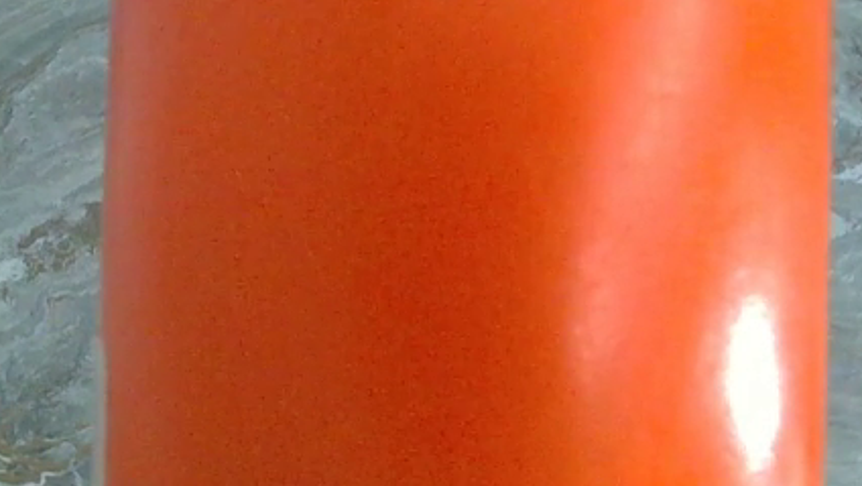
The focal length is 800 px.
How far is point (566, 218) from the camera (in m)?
0.048
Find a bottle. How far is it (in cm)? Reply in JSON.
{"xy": [462, 291], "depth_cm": 4.7}
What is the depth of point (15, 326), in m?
0.327
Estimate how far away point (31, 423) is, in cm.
30.5
